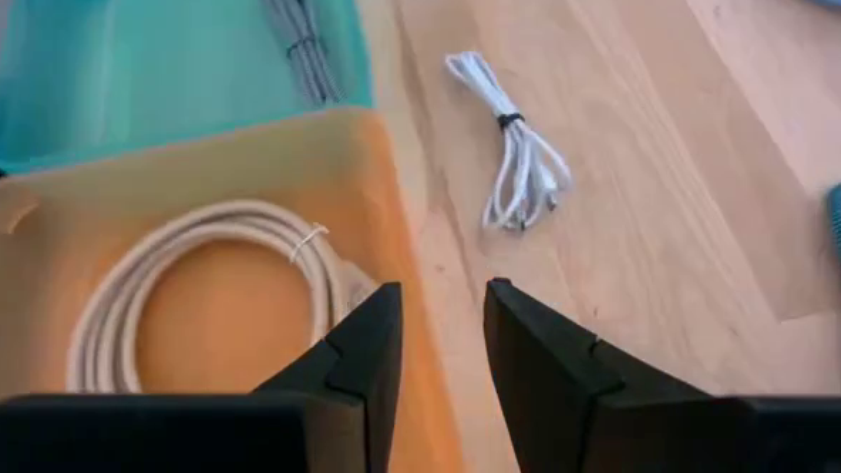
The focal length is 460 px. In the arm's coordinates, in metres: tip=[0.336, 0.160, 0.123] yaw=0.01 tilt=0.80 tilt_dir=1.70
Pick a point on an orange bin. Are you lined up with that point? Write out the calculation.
Orange bin: at (24, 230)
Going straight down, the gripper lands at: (451, 366)
Offset right in the picture ≈ -0.214 m
Offset up in the picture ≈ 0.064 m
Picture right, in the arm's axes = (cos(yaw), sin(yaw)) = (cos(0.01), sin(0.01)) = (1.000, 0.010)
Picture up, in the arm's axes = (-sin(yaw), cos(yaw)) = (-0.010, 1.000)
Move = offset right * picture right + offset up * picture up = -0.214 * (1.000, 0.010) + 0.064 * (-0.010, 1.000) = (-0.215, 0.062) m
Goal = tip + move = (0.336, 0.160) + (-0.215, 0.062) = (0.121, 0.222) m
Distance to move = sqrt((-0.215)^2 + 0.062^2) = 0.224 m
Lined up (within 0.02 m)? 0.224 >= 0.02, so no
